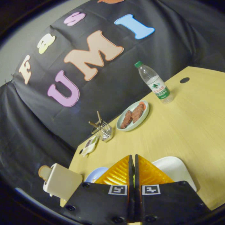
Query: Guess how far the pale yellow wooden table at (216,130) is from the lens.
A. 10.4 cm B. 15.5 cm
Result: B
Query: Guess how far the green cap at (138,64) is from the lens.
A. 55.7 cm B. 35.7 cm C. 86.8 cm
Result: B
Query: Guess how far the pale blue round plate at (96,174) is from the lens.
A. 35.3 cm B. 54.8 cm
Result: A
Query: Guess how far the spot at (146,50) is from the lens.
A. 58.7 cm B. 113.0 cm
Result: A
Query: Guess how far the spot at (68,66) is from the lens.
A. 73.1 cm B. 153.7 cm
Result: A
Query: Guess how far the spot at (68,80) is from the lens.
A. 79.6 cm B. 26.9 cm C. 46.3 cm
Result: A
